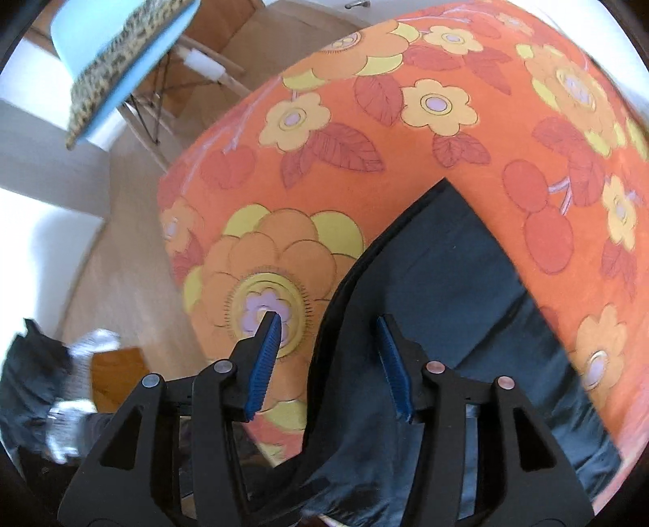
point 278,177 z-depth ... 19 cm
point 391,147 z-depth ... 17 cm
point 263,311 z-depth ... 17 cm
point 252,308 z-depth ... 18 cm
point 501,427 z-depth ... 4 cm
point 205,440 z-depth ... 4 cm
